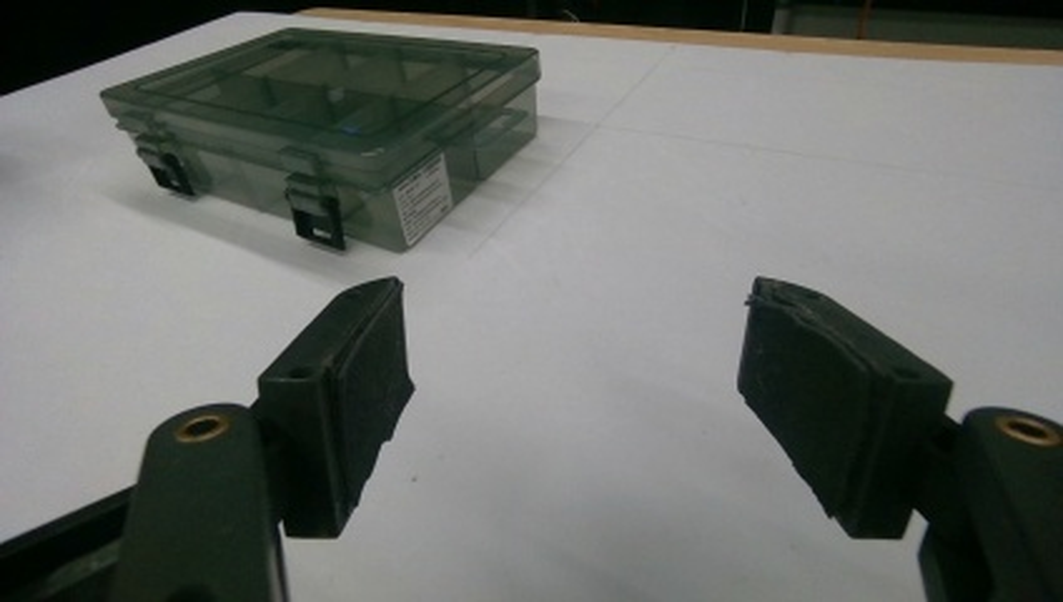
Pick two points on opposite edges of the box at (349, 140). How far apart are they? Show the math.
Physical span ≈ 20.6 cm
Opposite edges: (119, 124), (514, 152)
Span in the image = √((514 - 119)² + (152 - 124)²) = 396 px
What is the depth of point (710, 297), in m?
0.206
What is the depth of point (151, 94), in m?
0.279
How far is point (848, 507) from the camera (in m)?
0.075
